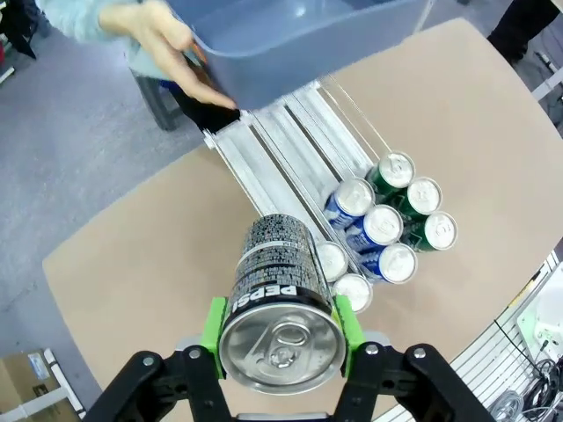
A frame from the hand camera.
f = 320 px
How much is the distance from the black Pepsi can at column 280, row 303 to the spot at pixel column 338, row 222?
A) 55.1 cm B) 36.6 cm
B)
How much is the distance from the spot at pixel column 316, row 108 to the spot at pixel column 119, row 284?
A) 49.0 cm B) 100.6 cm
A)
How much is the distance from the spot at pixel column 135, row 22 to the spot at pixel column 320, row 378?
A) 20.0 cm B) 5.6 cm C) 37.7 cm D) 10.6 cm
C)
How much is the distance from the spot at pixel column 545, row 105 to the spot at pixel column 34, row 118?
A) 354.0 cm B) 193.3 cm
A)
